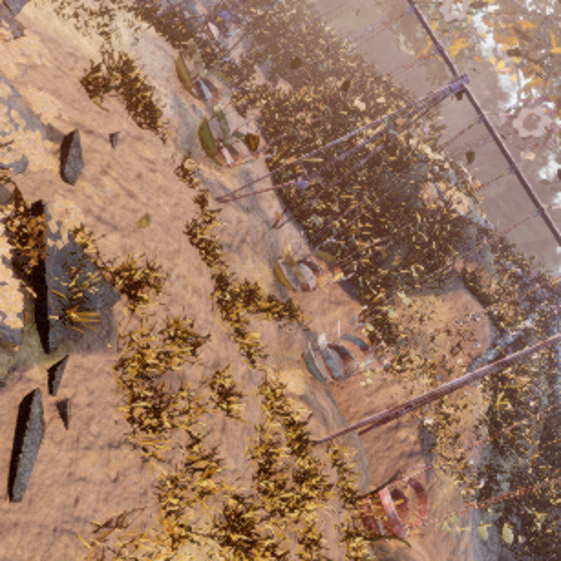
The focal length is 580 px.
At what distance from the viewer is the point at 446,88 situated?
1313cm

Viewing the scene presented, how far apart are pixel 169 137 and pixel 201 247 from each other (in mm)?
2993

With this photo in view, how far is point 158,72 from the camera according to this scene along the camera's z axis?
15298 mm

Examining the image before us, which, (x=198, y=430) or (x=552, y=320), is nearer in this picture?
(x=198, y=430)

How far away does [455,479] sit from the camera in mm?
17170

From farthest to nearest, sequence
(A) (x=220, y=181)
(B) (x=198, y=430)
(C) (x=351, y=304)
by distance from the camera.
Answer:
(C) (x=351, y=304) > (A) (x=220, y=181) > (B) (x=198, y=430)

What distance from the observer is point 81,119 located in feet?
34.0

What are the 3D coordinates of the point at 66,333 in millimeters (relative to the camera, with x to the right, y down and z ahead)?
(-2649, 642, 7359)

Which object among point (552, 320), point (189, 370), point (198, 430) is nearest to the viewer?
point (198, 430)

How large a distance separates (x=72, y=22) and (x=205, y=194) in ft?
14.6

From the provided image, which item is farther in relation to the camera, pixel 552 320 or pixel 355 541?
pixel 552 320

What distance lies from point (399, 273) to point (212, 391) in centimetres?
1091

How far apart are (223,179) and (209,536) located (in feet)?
34.2

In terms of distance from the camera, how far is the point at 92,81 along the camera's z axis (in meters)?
10.9

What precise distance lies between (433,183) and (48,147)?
15.6m

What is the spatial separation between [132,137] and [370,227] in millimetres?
9870

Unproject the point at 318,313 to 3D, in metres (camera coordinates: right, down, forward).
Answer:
(1.15, 0.94, 17.38)

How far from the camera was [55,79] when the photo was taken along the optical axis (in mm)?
10278

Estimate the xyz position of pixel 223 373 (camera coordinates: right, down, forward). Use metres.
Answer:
(-0.98, 1.61, 10.30)

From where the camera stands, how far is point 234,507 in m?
8.73

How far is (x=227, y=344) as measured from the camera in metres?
10.9

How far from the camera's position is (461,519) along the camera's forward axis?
17.3 metres

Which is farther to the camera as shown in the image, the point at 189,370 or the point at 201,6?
the point at 201,6
